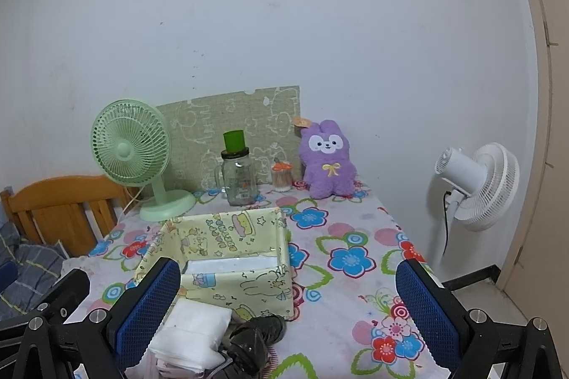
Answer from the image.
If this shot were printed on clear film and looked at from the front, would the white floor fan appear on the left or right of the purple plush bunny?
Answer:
Right.
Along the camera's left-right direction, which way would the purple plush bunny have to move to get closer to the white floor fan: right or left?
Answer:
Right.
